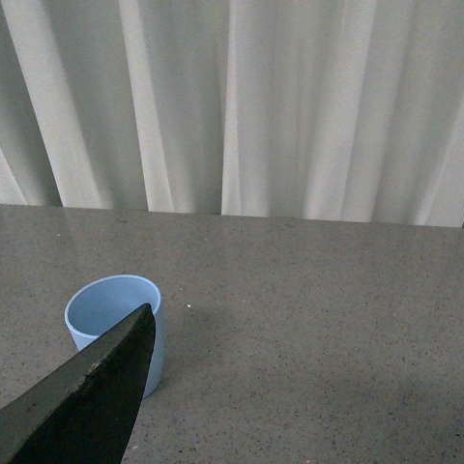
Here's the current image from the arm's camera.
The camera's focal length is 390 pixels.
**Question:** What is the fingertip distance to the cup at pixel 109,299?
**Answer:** ~31.3 centimeters

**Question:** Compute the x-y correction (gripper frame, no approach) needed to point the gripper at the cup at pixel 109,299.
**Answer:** left 16.6 centimeters, then down 16.3 centimeters

